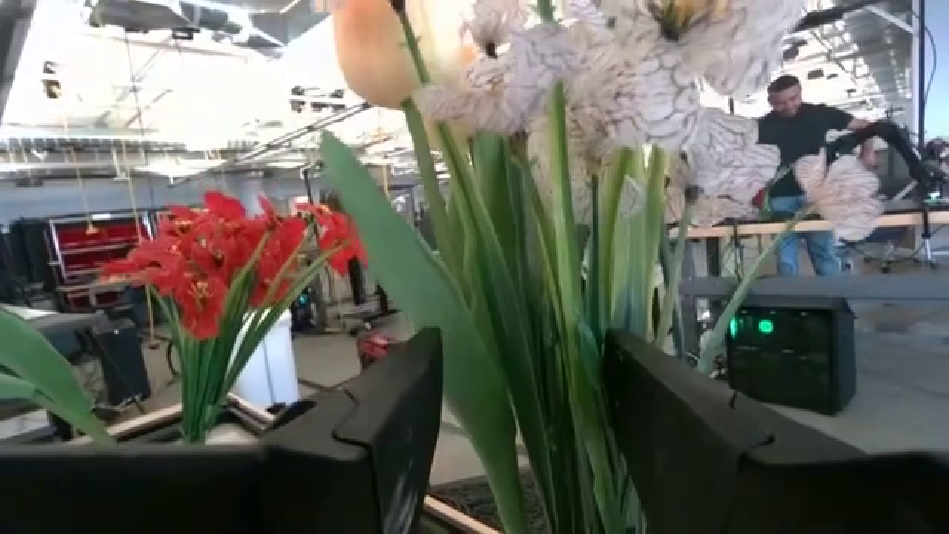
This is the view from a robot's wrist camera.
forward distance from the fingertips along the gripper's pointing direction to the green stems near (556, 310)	0.2 inches.
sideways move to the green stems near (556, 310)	0.3 inches right.
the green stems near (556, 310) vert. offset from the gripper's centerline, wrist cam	0.3 inches up.
